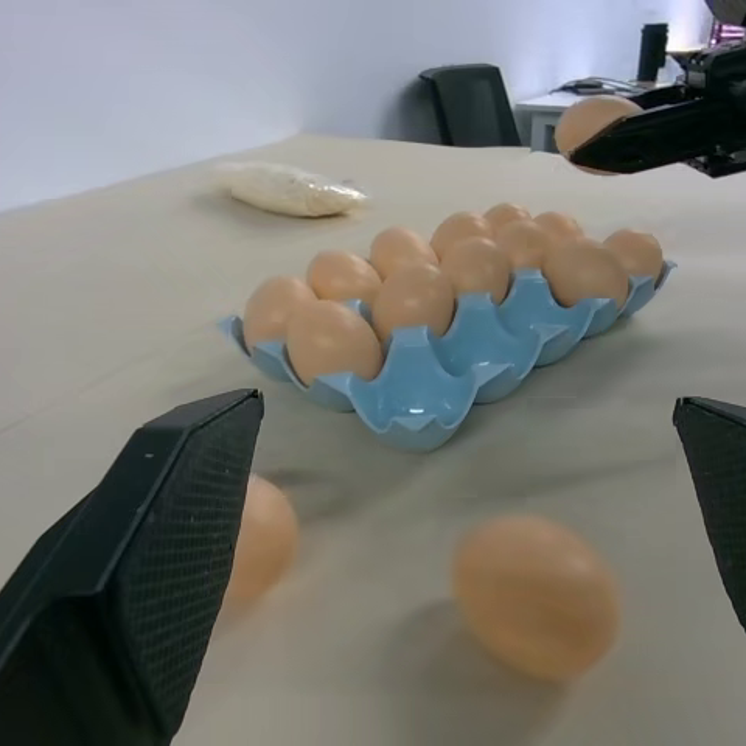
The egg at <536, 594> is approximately 46 millimetres in width.
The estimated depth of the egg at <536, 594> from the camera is 155 millimetres.
